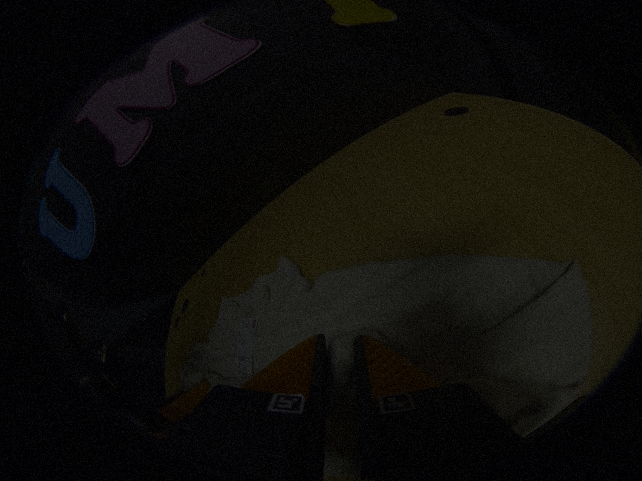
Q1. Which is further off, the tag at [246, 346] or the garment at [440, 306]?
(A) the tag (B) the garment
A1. (A)

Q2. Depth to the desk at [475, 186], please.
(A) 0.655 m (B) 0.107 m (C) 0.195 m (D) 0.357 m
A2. (C)

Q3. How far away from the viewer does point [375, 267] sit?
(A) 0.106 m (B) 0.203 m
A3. (B)

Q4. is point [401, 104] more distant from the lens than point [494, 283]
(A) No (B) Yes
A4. (B)

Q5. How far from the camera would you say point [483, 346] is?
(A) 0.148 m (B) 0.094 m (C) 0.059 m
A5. (B)

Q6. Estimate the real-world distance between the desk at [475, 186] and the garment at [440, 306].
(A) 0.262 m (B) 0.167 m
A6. (B)

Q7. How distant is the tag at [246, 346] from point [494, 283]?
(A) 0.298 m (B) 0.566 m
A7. (A)

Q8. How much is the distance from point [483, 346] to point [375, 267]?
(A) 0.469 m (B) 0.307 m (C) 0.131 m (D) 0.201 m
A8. (C)

